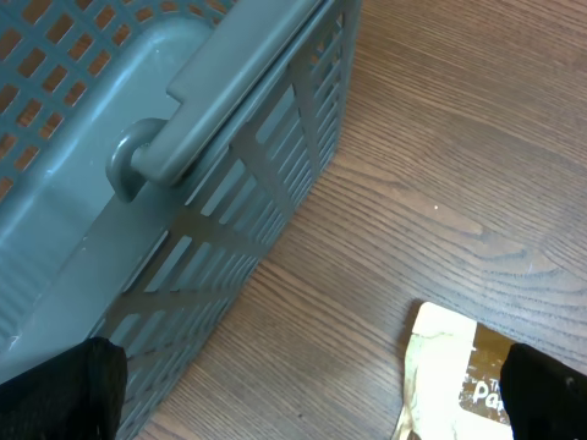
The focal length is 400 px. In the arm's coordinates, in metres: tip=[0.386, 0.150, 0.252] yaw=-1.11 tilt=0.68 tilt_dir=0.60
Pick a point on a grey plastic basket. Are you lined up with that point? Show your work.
Grey plastic basket: at (129, 158)
Going straight down, the gripper lands at: (339, 323)
Gap right in the picture ≈ -0.037 m
Gap up in the picture ≈ 0.044 m
Picture right, in the arm's axes = (cos(yaw), sin(yaw)) = (cos(-1.11), sin(-1.11)) = (0.445, -0.896)
Picture up, in the arm's axes = (-sin(yaw), cos(yaw)) = (0.896, 0.445)
Move = gap right × picture right + gap up × picture up = -0.037 × (0.445, -0.896) + 0.044 × (0.896, 0.445) = (0.023, 0.053) m
Target = tip + move = (0.386, 0.150) + (0.023, 0.053) = (0.409, 0.203) m
Length of the move = √(0.023² + 0.053²) = 0.058 m
Lined up (within 0.02 m)? 0.058 ≥ 0.02, so no
